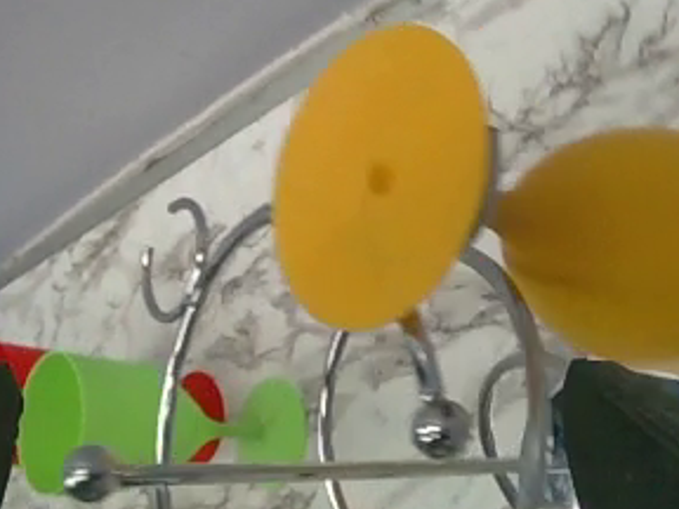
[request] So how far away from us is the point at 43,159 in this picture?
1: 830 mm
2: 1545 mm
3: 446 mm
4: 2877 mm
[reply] 1: 830 mm
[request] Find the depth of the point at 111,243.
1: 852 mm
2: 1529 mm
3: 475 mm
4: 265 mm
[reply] 1: 852 mm
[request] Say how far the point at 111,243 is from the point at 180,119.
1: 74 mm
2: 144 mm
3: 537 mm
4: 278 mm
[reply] 2: 144 mm
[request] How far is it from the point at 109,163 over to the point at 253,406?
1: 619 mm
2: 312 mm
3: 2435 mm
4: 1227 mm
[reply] 2: 312 mm
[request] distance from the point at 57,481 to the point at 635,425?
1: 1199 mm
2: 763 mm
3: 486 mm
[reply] 3: 486 mm
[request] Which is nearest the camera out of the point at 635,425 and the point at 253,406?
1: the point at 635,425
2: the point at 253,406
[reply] 1: the point at 635,425
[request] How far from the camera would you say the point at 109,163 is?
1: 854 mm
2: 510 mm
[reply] 1: 854 mm
